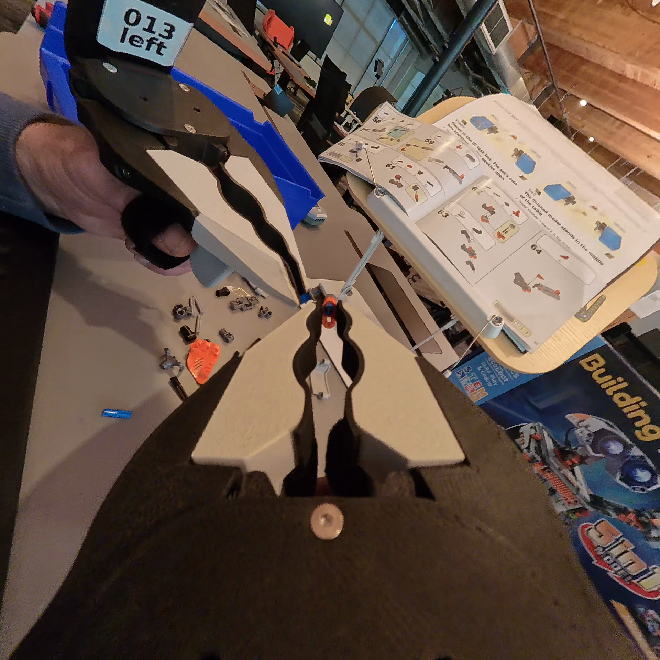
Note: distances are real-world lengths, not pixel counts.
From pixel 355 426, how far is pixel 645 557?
1.257 ft

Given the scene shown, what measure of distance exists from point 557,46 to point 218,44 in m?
5.93

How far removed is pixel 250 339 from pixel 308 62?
6568 mm

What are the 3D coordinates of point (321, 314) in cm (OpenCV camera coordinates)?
(-0.4, -0.7, 13.5)

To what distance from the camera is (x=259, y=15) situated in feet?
13.91

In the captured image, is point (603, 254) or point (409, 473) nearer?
point (409, 473)

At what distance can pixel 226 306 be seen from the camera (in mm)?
319

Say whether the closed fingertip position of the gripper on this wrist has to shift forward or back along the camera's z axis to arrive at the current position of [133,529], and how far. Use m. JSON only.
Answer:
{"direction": "back", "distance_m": 0.101}

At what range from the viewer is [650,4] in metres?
3.05

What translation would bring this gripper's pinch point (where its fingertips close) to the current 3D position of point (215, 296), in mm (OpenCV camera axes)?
(-132, -23, 167)

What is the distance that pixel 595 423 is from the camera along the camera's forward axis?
0.29m

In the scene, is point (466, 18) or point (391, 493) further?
point (466, 18)

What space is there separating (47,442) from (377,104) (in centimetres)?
339.4

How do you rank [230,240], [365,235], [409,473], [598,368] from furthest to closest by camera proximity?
[365,235] → [598,368] → [230,240] → [409,473]

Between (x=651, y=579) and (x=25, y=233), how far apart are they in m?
0.61

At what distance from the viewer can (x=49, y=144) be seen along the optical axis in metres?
0.17

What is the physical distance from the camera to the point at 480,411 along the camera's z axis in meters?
0.08

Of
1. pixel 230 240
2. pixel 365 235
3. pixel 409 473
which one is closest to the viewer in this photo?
pixel 409 473

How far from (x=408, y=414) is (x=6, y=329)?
24.6 cm

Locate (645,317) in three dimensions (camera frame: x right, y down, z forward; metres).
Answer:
(4.976, -0.192, 4.364)

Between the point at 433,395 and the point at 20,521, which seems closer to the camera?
the point at 433,395

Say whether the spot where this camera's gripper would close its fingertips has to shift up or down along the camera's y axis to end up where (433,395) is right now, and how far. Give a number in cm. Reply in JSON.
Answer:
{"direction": "down", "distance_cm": 3.4}

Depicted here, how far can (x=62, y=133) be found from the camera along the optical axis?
0.544 feet

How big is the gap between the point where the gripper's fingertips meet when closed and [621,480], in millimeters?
351

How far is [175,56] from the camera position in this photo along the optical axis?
160 mm

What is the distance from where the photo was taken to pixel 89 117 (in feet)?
0.42

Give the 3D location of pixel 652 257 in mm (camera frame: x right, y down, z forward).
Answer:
(371, -83, 318)
